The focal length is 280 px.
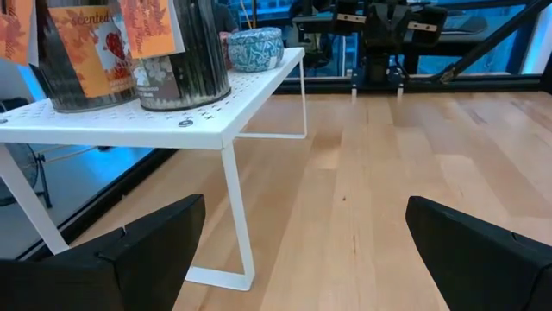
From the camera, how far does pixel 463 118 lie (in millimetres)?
519

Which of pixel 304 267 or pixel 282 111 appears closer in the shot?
pixel 304 267

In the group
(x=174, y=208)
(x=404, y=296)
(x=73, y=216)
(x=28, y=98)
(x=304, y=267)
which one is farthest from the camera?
(x=28, y=98)

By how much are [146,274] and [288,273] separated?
0.208m

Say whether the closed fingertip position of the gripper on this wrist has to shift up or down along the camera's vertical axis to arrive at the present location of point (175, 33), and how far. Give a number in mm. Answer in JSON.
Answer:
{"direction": "up", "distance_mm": 97}

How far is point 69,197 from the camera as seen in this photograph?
1.910m

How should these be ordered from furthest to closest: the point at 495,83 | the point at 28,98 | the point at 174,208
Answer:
1. the point at 28,98
2. the point at 495,83
3. the point at 174,208

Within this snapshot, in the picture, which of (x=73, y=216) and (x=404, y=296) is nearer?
(x=404, y=296)

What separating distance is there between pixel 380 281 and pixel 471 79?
0.629m

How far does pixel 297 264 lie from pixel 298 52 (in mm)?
290

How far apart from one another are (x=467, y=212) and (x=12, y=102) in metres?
5.321

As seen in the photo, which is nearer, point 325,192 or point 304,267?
point 304,267

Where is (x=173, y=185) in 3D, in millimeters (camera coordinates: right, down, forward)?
(-153, 39, 408)

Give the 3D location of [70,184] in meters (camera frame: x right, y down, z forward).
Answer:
(-1.555, 0.195, 2.062)

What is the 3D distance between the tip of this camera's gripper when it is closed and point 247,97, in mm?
140

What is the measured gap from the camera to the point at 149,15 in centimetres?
16.9

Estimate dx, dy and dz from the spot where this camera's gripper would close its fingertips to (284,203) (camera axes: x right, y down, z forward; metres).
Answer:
(-0.003, 0.037, 0.239)

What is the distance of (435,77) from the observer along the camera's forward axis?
2.165 feet

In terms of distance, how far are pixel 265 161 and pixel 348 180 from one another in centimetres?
13.6

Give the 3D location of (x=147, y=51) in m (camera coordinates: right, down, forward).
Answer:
(-0.083, -0.068, 0.176)

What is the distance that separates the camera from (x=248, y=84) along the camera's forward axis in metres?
0.265

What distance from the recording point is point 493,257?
6.8 centimetres

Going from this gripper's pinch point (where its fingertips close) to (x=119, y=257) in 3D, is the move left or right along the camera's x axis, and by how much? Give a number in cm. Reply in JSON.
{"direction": "left", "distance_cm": 4.4}

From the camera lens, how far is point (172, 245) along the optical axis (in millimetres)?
83

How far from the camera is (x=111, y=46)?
228 millimetres

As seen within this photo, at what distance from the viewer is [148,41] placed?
174 millimetres

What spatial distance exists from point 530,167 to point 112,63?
50.4 centimetres
